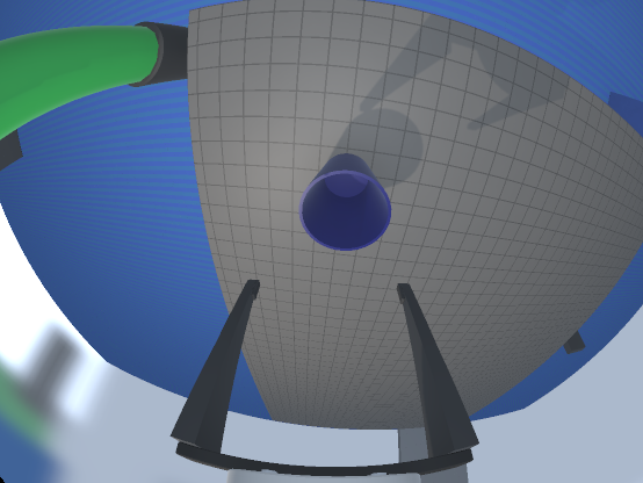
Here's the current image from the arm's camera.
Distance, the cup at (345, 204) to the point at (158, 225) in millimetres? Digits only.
1335
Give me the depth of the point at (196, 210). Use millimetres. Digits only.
1152
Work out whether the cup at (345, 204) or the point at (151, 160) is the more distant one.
point at (151, 160)
